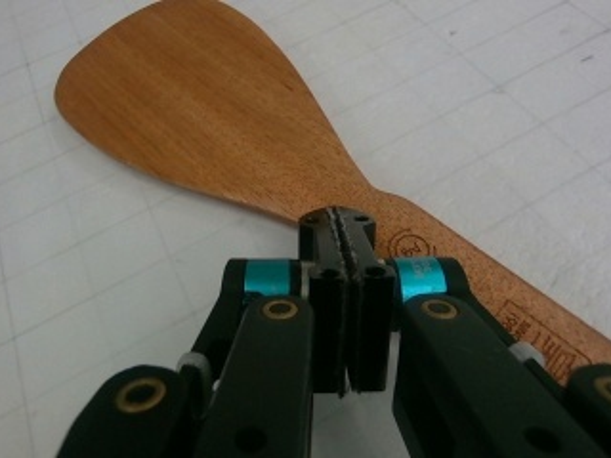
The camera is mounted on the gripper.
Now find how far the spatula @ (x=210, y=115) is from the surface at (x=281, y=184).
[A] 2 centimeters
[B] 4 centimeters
B
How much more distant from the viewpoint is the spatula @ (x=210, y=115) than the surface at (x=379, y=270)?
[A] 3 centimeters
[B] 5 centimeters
B
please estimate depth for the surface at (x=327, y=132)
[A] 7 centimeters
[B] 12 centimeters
B
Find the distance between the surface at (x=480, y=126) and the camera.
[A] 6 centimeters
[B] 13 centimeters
B
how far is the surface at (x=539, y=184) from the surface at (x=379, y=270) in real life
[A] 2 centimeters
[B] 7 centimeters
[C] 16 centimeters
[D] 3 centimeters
B
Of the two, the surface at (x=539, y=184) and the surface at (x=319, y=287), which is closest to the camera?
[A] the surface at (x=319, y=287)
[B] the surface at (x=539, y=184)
A
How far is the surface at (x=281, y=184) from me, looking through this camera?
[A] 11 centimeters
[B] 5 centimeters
A
